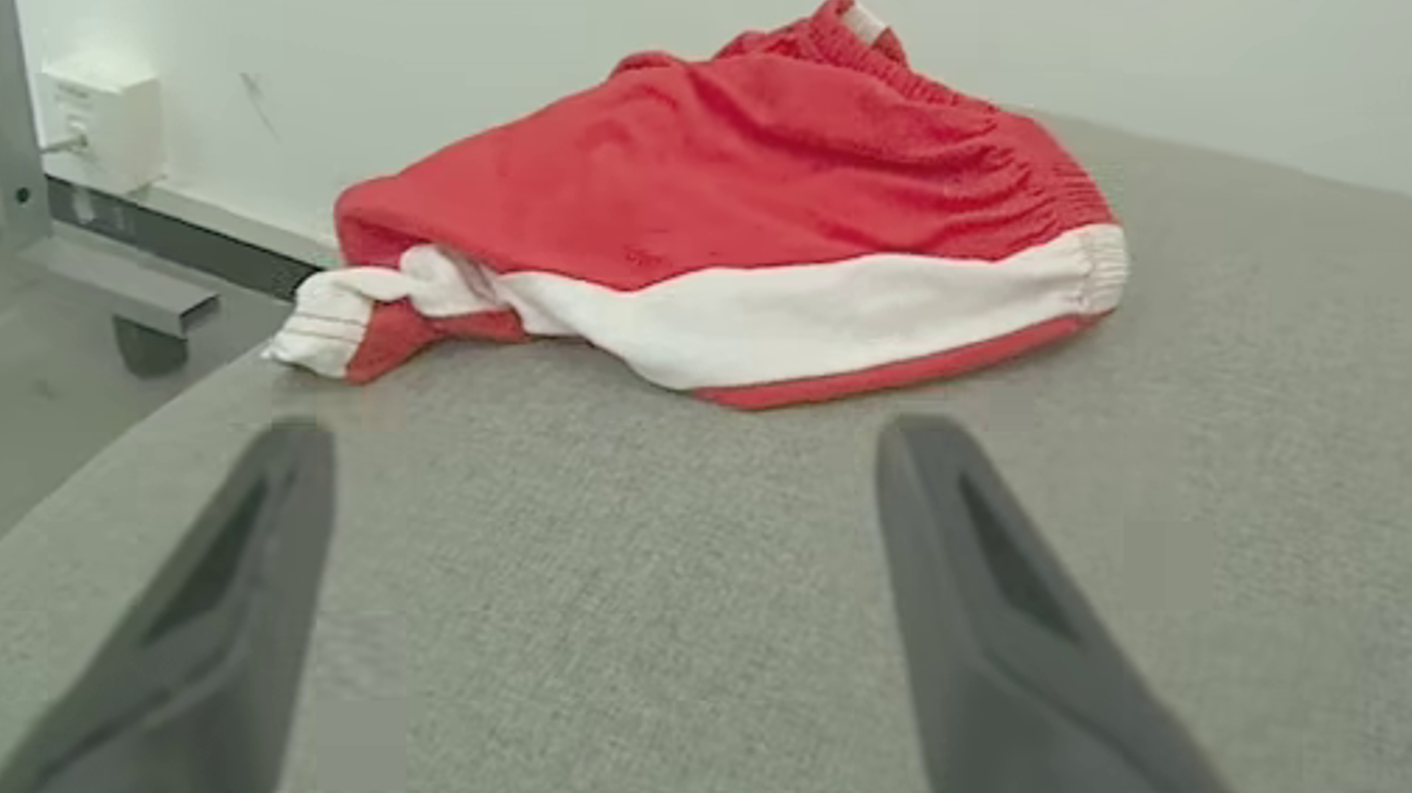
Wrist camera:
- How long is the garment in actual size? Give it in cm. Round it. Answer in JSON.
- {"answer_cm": 23}
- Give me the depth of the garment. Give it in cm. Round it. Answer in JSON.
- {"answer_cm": 39}
